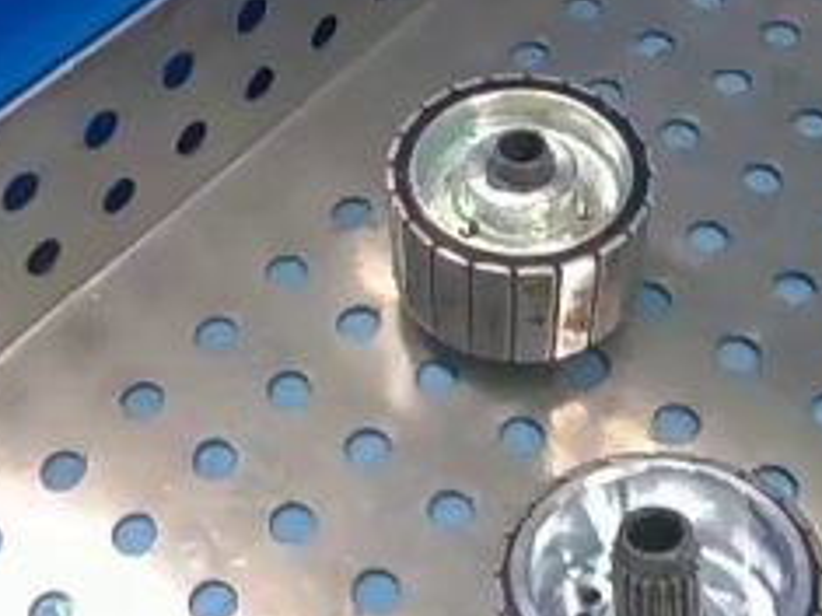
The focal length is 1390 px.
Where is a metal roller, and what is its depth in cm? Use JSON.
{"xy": [512, 176], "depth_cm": 21.5}
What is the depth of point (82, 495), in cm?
22.0
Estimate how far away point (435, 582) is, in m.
0.207
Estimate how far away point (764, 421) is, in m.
0.223
